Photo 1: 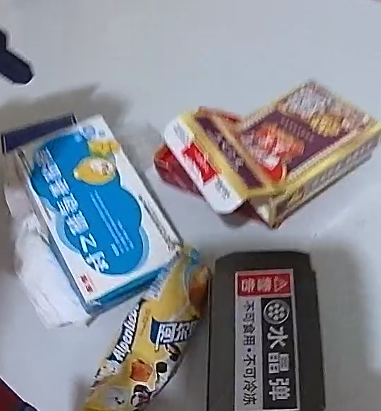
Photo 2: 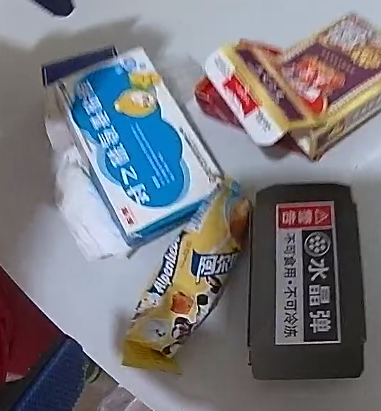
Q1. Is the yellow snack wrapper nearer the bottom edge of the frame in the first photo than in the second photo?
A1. Yes

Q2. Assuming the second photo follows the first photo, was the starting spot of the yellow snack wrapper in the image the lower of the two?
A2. Yes

